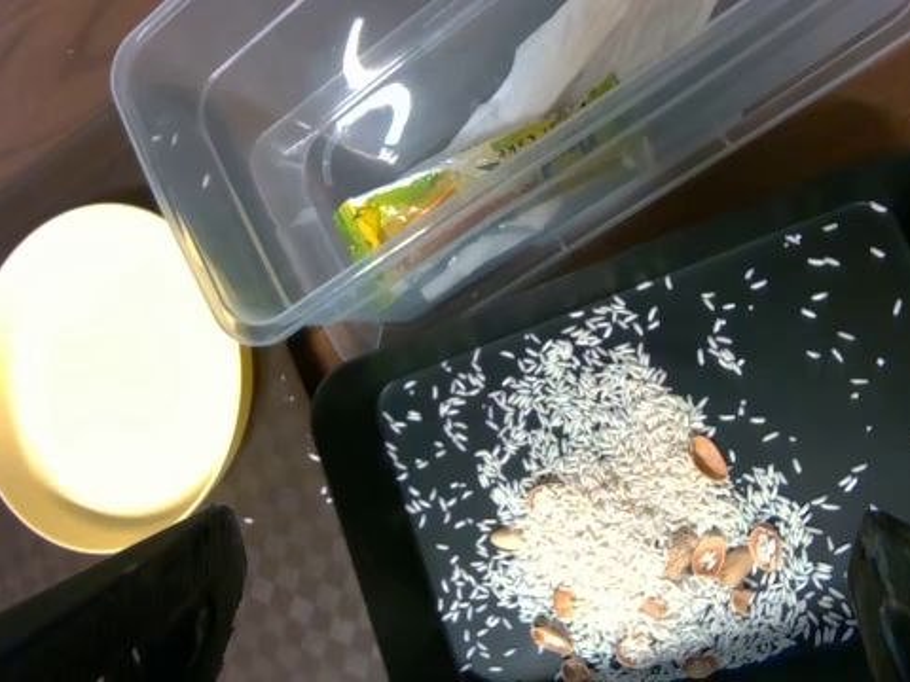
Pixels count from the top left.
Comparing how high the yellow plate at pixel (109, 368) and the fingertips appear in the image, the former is higher.
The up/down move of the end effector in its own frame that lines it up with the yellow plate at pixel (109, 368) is 8.8 centimetres down.
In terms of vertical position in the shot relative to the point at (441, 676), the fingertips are further up.
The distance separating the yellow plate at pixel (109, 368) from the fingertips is 34.9 centimetres.
